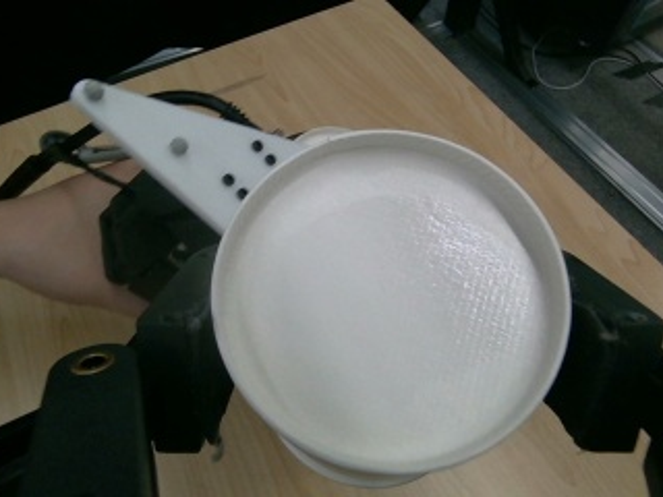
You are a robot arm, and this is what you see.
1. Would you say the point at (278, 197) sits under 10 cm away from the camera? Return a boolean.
true
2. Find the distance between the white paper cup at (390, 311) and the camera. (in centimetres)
7.4
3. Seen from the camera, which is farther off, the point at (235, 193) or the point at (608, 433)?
point at (235, 193)
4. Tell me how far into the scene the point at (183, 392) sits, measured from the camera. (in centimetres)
7.0
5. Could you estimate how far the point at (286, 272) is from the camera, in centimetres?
7.7
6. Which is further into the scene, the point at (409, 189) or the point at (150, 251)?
point at (150, 251)
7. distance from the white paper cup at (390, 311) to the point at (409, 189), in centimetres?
2.2
